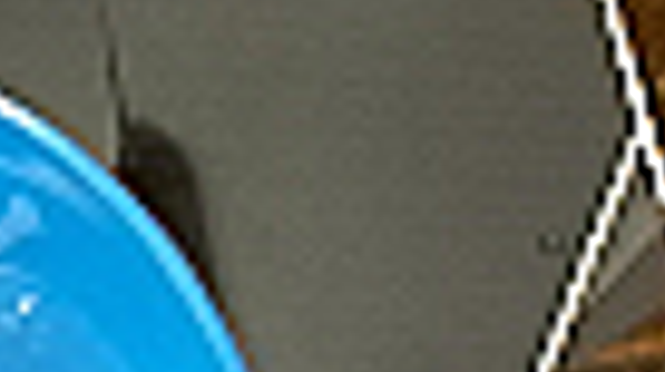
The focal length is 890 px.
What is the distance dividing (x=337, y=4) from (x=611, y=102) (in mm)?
127

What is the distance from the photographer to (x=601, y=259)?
1.300 feet

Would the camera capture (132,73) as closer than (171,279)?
No

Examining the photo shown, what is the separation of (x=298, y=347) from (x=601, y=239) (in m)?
0.135

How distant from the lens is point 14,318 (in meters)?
0.171

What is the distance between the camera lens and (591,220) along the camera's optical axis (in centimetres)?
39.4

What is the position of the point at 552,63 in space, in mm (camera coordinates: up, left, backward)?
(52, -91, -411)

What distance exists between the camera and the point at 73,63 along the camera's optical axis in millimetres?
494

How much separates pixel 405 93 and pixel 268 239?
0.092 metres

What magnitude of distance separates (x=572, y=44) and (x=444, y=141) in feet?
0.214

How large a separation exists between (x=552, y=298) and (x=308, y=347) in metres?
0.106

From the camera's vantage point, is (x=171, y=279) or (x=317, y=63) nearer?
(x=171, y=279)

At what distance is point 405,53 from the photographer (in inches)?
16.78

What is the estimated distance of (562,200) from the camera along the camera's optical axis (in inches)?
15.69

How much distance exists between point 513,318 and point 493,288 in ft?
0.047

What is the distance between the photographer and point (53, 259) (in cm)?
16.4

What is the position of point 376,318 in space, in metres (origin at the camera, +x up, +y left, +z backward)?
(-0.059, -0.018, -0.408)

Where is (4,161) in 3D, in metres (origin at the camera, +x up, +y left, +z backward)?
(0.005, 0.058, -0.152)

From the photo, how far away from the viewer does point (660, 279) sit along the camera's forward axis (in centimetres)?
44.2

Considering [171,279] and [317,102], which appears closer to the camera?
[171,279]

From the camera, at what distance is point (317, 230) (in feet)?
1.384
